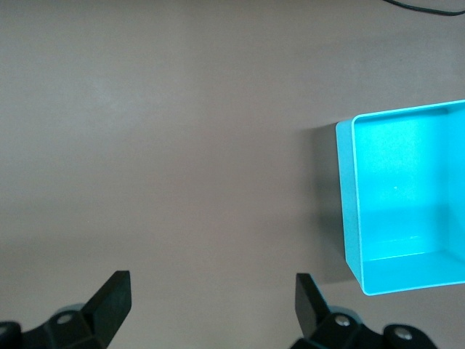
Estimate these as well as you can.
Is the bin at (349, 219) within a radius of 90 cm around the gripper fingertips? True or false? True
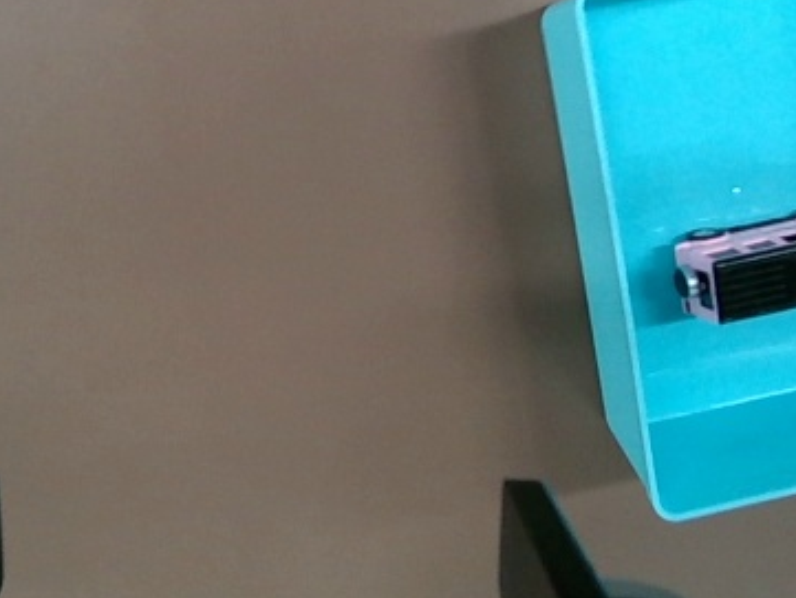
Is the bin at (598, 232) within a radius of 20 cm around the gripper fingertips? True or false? False
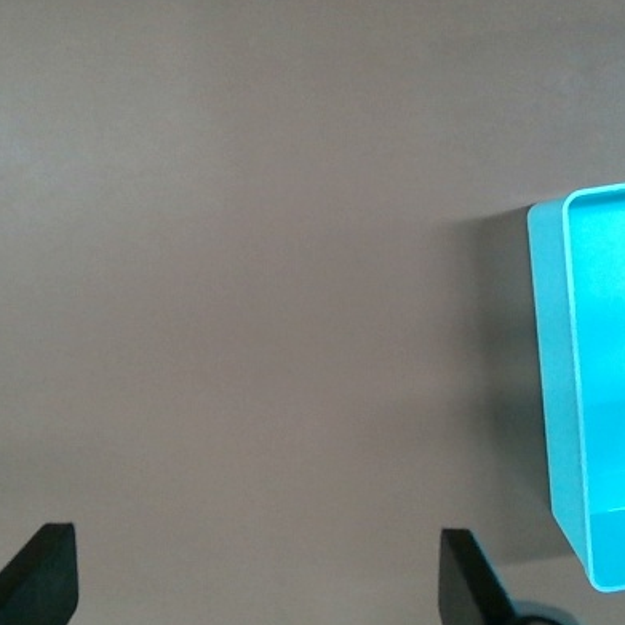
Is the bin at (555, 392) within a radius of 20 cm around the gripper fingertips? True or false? False
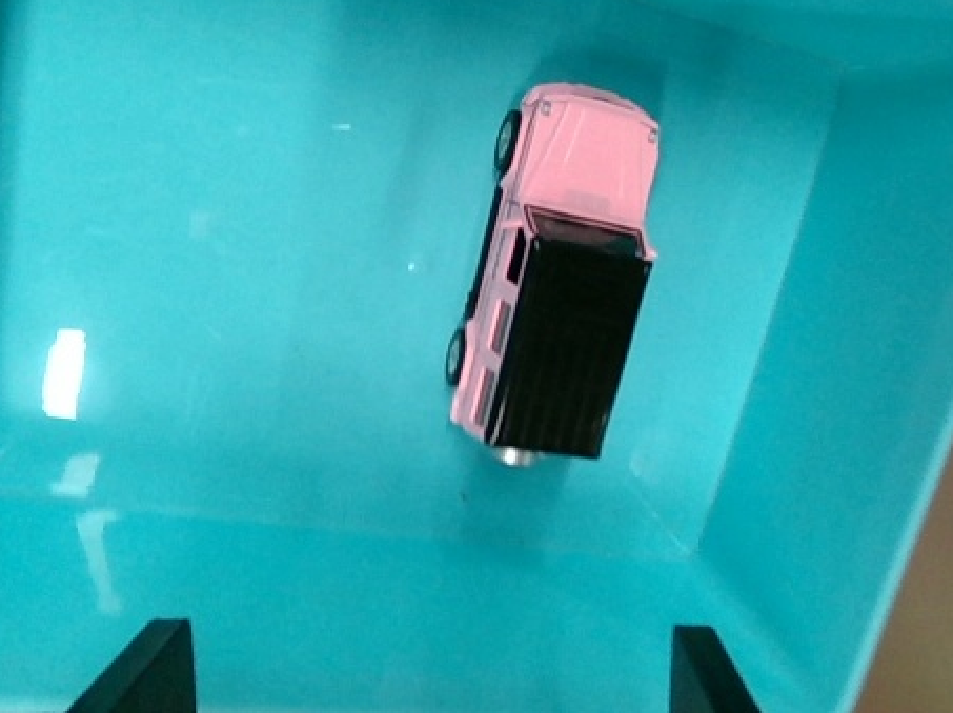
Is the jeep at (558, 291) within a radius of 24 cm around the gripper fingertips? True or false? True
